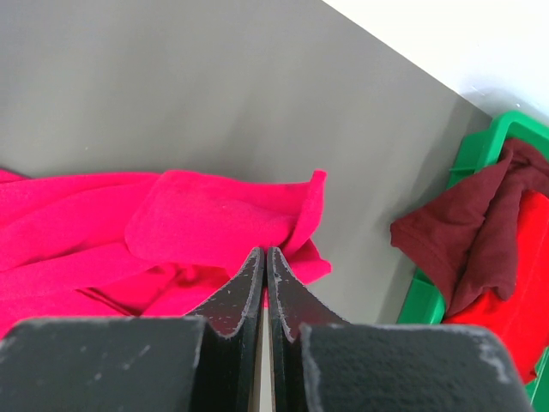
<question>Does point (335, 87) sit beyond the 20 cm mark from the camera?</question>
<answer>Yep</answer>
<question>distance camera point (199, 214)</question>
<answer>Approximately 22.9 cm</answer>
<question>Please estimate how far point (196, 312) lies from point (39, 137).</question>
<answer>Approximately 28.2 cm</answer>
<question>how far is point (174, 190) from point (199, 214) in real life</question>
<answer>Approximately 3.6 cm</answer>
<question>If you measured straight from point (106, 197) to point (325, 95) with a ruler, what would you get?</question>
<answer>Approximately 22.4 cm</answer>
